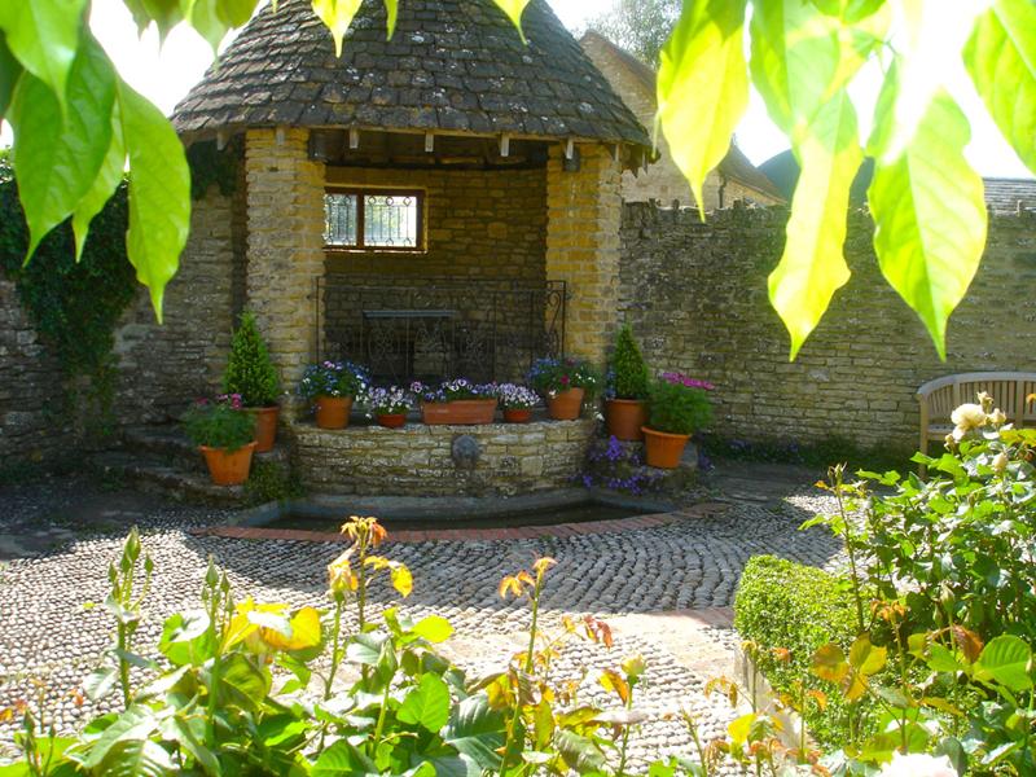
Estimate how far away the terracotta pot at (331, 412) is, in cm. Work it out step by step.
Endpoints: (315, 412), (351, 412)
Actual size ≈ 31.9 cm
Size in the image = 351 - 315 = 36 px
Focal length ≈ 1000 px
Distance = focal length × actual size / size in the image = 1000 × 31.9 / 36 = 886.1 cm
